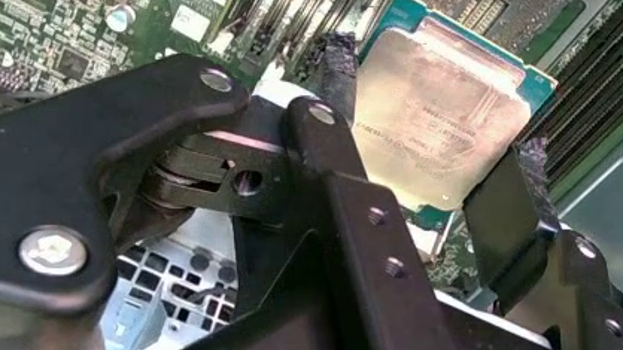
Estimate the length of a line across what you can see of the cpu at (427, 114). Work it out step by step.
True size ≈ 4.2 cm
Edges: (356, 70), (498, 159)
Apparent size = √((498 − 356)² + (159 − 70)²) = 168 px
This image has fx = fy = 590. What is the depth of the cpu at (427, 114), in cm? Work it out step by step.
Distance from the camera = focal length × true size / apparent size = 590 × 4.2 / 168 = 14.8 cm
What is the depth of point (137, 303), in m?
0.295
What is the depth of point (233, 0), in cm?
20.3
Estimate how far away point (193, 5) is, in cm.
23.6
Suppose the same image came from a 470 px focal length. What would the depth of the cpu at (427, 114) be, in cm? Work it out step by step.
Distance from the camera = focal length × true size / apparent size = 470 × 4.2 / 168 = 11.8 cm
